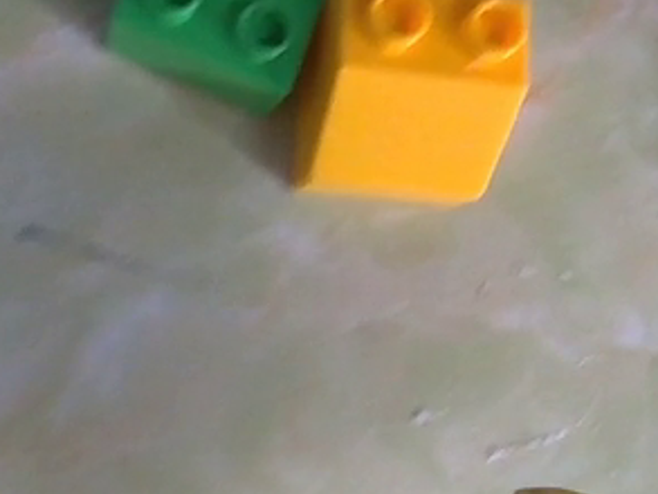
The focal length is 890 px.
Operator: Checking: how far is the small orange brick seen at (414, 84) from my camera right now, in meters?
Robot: 0.141 m.
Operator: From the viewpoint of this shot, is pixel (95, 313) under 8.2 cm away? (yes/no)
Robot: No.
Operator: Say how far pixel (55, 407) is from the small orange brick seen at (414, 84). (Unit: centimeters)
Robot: 8.1 cm.
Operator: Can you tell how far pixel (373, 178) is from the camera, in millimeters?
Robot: 154 mm.
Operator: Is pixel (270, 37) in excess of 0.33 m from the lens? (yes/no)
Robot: No.
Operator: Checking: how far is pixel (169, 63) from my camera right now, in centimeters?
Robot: 15.0 cm.
